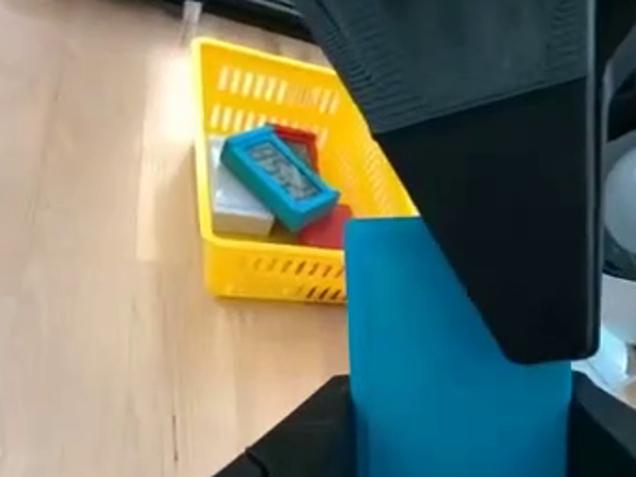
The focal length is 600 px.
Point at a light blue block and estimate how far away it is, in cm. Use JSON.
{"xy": [458, 409], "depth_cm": 9.4}
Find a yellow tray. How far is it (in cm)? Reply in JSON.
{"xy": [256, 88], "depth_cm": 36.5}
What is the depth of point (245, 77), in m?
0.358
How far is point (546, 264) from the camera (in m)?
0.081
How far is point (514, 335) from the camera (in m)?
0.087
